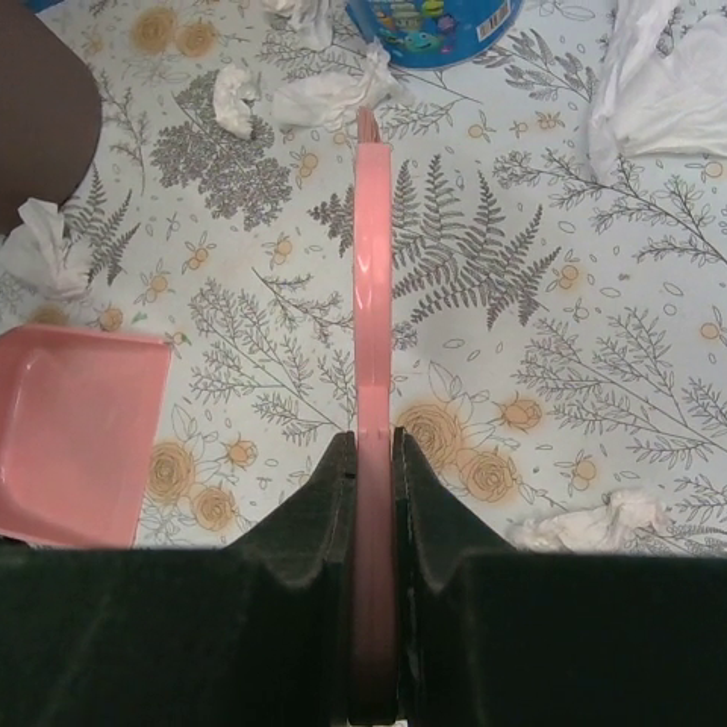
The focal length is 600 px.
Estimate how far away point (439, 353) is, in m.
0.347
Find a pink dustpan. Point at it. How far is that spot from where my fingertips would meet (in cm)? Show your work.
Where the fingertips would meet: pixel (378, 446), depth ≈ 14.9 cm
Pink dustpan: pixel (55, 427), depth ≈ 41.1 cm
Forward = object depth - fingertip depth = 41.1 - 14.9 = 26.2 cm
Right of the fingertips ≈ -22.7 cm
Down from the fingertips ≈ 2.1 cm
Distance = √(forward² + right² + down²) = √(26.2² + (-22.7)² + 2.1²) = 34.7 cm
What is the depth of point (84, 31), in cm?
45.9
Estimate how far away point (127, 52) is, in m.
0.444
